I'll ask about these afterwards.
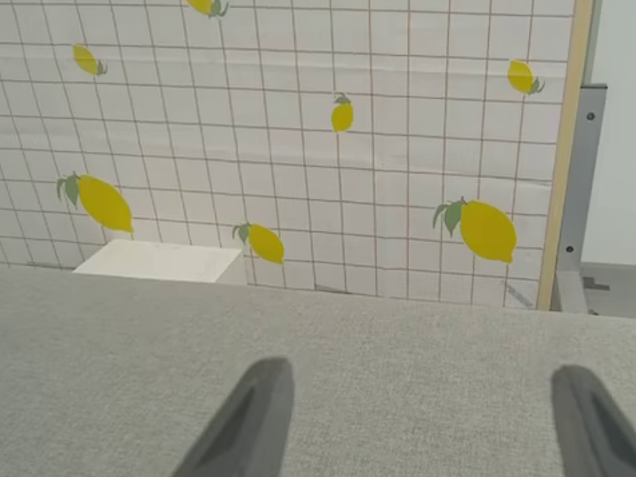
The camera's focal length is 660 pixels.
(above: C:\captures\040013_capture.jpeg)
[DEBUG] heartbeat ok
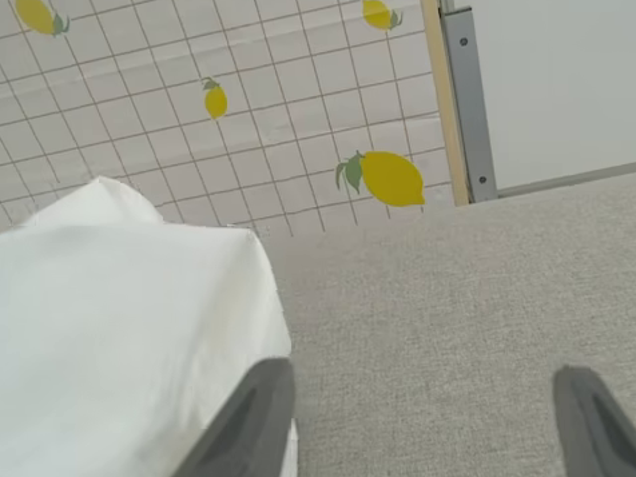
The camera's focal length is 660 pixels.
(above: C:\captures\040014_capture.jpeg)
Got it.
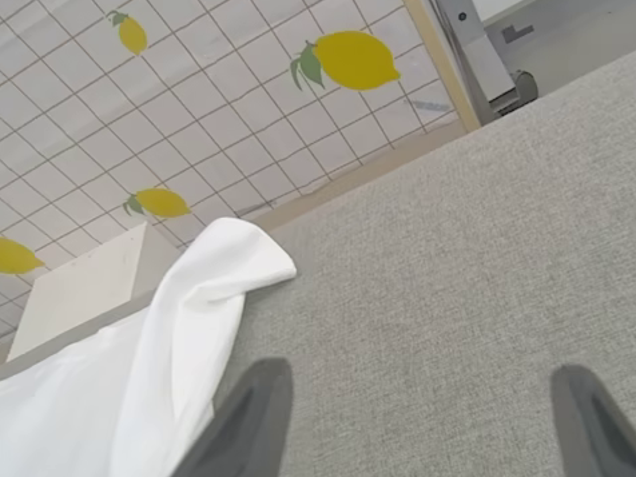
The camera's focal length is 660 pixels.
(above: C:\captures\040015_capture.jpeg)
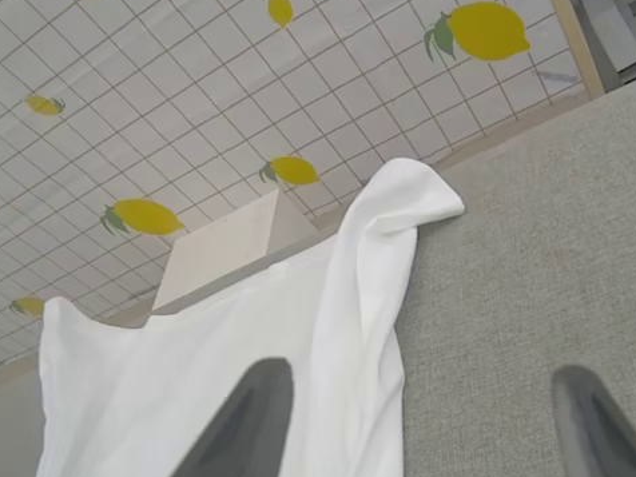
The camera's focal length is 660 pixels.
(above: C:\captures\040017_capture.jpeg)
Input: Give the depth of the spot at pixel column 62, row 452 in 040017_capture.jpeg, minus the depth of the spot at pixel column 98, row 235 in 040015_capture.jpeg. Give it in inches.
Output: -21.9
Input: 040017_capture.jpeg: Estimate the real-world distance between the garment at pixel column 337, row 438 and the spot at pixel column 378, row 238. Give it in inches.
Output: 4.3
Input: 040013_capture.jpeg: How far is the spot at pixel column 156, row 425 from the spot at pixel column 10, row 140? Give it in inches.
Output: 32.6
